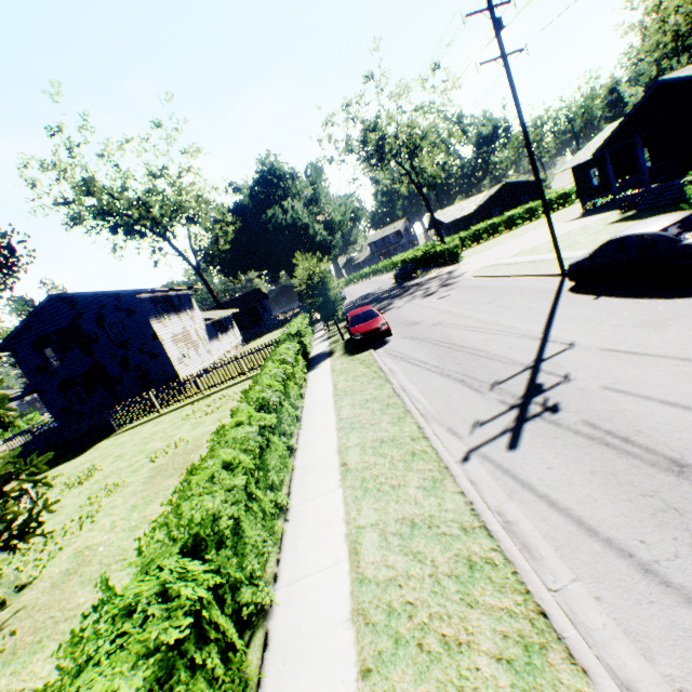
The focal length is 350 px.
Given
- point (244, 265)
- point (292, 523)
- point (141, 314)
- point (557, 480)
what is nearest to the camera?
point (557, 480)

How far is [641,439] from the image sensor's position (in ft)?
16.4

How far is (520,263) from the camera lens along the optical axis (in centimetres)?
2123

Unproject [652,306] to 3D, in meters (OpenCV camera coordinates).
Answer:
(7.83, -1.01, 8.84)

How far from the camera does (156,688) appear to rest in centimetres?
270

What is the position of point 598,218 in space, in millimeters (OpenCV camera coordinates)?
(19097, -9610, 26172)

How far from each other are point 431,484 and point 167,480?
9.06 meters

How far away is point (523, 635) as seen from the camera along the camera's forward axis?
3256 millimetres

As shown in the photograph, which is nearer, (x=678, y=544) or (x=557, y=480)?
(x=678, y=544)

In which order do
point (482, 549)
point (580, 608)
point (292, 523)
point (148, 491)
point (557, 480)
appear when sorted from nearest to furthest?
point (580, 608) → point (482, 549) → point (557, 480) → point (292, 523) → point (148, 491)

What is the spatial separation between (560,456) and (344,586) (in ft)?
12.2

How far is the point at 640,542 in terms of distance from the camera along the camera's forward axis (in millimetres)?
3719

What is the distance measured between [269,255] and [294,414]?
54.7 meters

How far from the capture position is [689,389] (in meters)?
5.53

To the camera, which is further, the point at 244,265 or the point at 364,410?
the point at 244,265

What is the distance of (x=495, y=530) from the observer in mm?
4430

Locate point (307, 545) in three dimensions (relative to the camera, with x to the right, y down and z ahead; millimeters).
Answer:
(-616, 3200, 5551)

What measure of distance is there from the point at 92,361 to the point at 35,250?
15.5m

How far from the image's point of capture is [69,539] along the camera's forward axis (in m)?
9.75

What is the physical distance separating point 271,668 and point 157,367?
1031 inches

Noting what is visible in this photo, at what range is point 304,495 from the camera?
691 cm

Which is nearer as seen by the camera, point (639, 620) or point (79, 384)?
point (639, 620)

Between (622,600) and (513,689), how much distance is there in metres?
1.36
